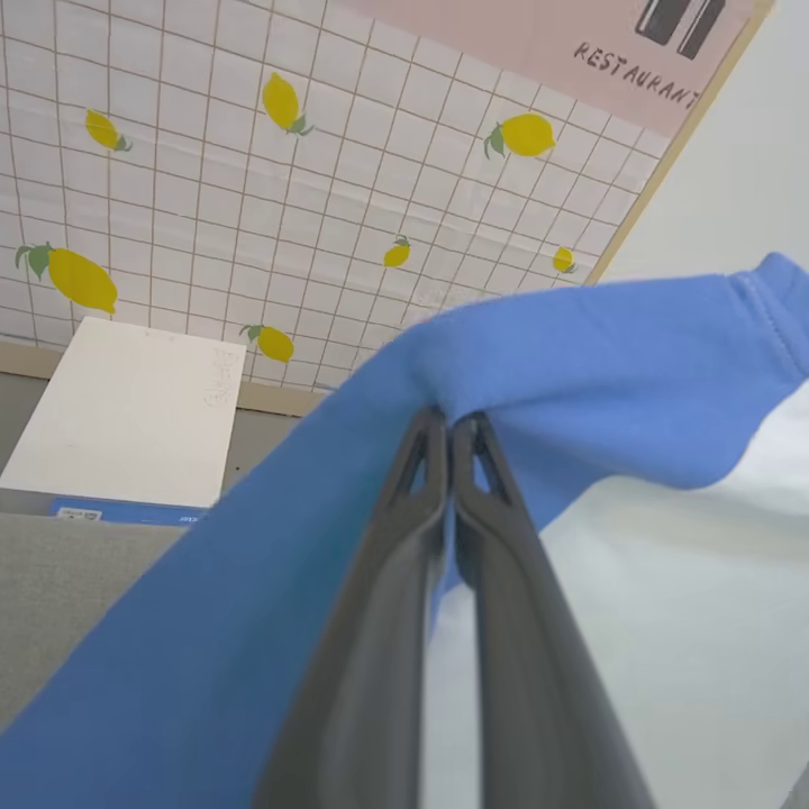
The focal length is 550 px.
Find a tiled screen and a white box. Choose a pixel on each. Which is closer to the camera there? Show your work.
Tiled screen: pixel (46, 147), depth: about 58.6 cm
White box: pixel (126, 411), depth: about 65.7 cm
Compare the depths: 58.6 < 65.7
Closer to the camera: tiled screen
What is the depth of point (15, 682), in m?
0.271
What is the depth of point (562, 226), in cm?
72.9
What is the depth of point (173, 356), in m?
0.744
